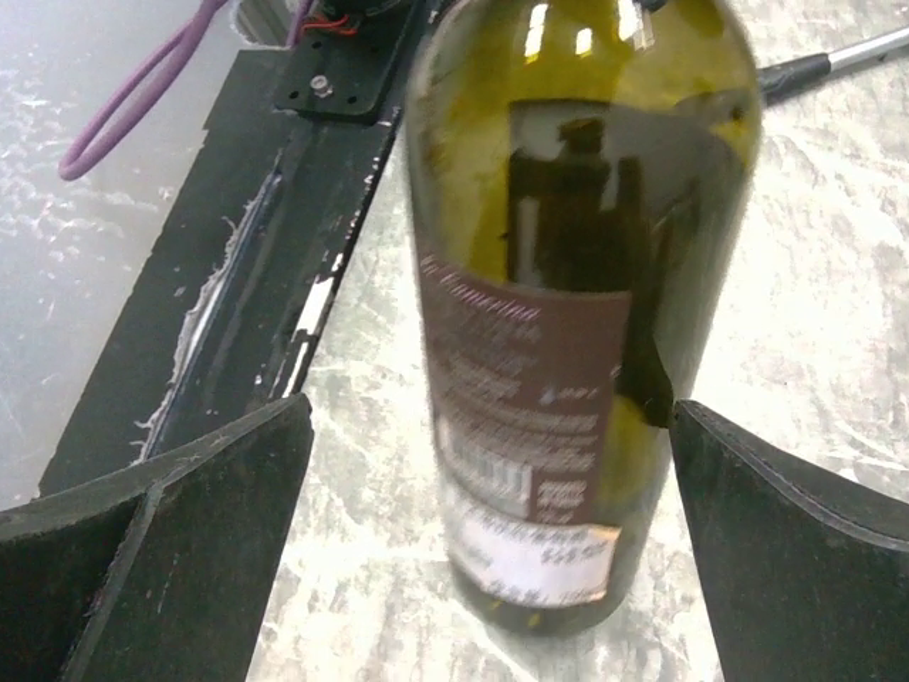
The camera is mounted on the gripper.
(1) If the wrist turned the camera toward the black rail at pixel column 252, row 256, would it be turning left or right? Answer in JSON.
Solution: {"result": "left"}
(2) If something were placed exactly halfway between the black rail at pixel column 252, row 256 and the bottle at pixel column 565, row 313, would it appear to the left of the black rail at pixel column 252, row 256? Answer in JSON.
Solution: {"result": "no"}
(3) Pulled directly away from the camera, would the bottle at pixel column 565, row 313 lead the way ahead of the black rail at pixel column 252, row 256? Answer in JSON.
Solution: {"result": "no"}
(4) If the true camera distance of the bottle at pixel column 565, row 313 were mistakenly recorded as the distance of the black rail at pixel column 252, row 256, would the recorded value for the black rail at pixel column 252, row 256 be too low or too high? Answer in JSON.
Solution: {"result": "too low"}
